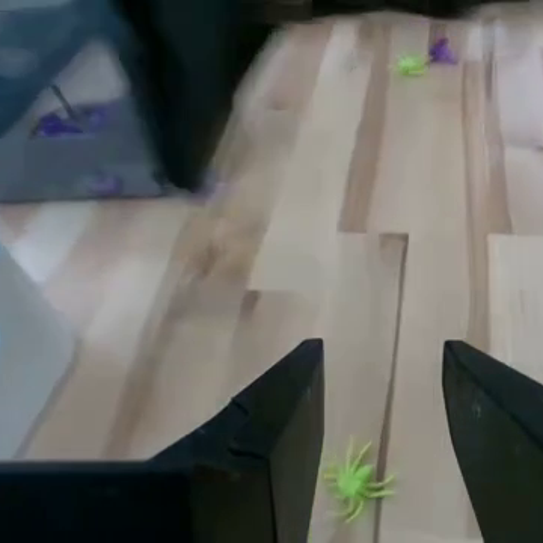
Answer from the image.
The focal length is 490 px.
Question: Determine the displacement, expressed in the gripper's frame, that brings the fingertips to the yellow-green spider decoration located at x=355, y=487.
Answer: left 0.4 cm, then down 9.4 cm, then forward 6.1 cm

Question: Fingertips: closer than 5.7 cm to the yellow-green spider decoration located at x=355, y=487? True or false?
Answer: false

